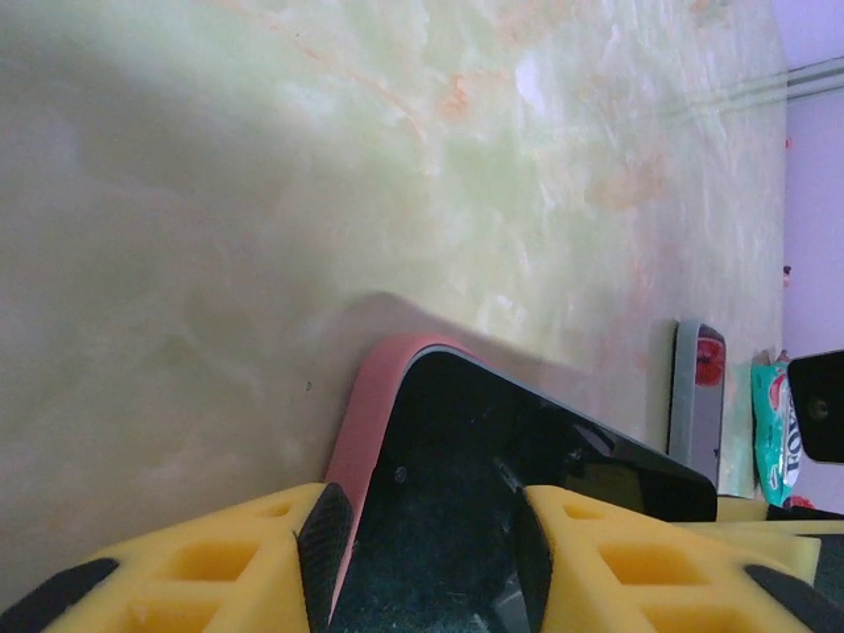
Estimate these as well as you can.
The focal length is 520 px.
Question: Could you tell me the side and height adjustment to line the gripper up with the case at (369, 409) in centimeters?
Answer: Left by 1.2 cm, then up by 0.6 cm.

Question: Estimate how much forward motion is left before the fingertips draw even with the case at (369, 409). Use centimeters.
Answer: Roughly 1.2 cm.

